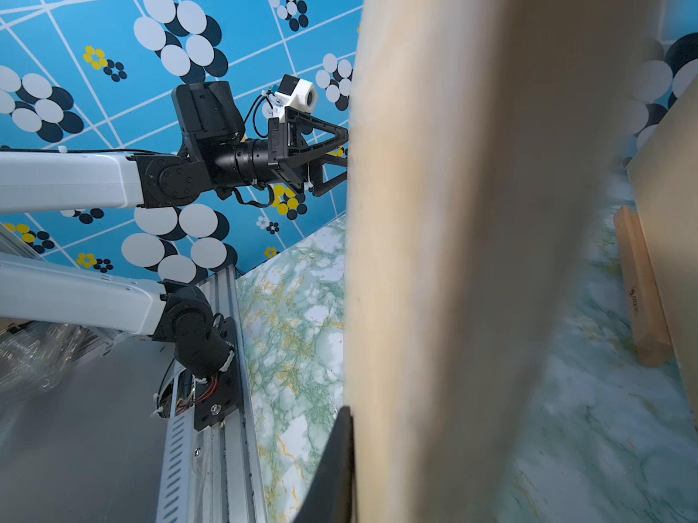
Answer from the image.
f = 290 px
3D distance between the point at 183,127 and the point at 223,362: 31.6 cm
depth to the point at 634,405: 26.0 cm
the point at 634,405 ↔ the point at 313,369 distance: 35.1 cm
